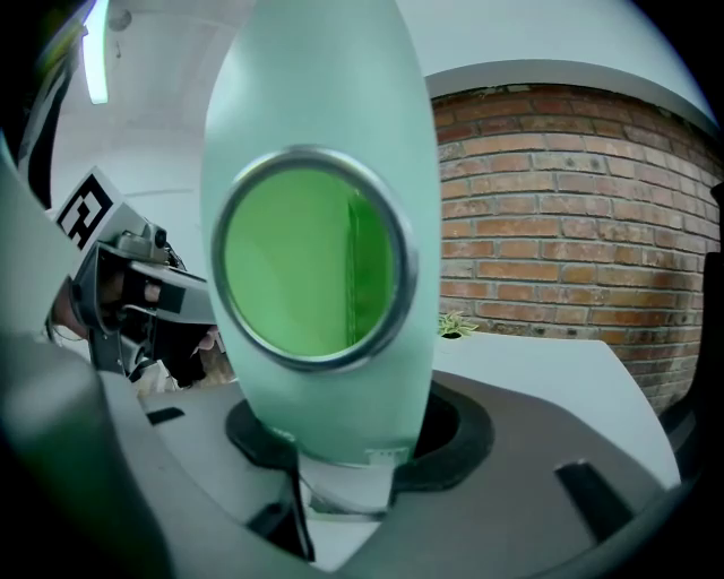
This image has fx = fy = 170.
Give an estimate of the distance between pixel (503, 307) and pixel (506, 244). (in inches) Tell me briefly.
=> The Euclidean distance from pixel (503, 307) to pixel (506, 244) measures 6.9 in.
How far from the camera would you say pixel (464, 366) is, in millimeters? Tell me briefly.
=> Looking through the camera, pixel (464, 366) is about 296 mm away.
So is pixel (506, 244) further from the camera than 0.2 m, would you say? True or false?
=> true
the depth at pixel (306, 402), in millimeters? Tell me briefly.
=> Pixel (306, 402) has a depth from the camera of 53 mm.
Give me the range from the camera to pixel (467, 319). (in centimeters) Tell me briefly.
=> The estimated depth of pixel (467, 319) from the camera is 47.5 cm.
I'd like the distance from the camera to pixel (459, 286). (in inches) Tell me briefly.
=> The camera sees pixel (459, 286) at a depth of 18.5 in.
